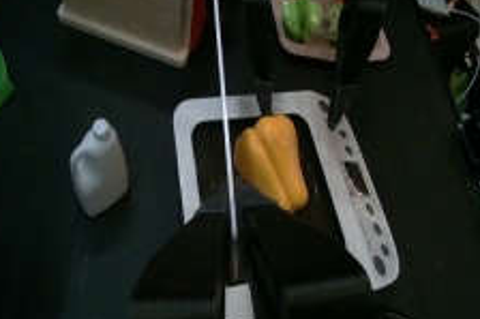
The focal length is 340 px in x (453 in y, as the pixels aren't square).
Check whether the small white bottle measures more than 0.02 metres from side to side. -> Yes.
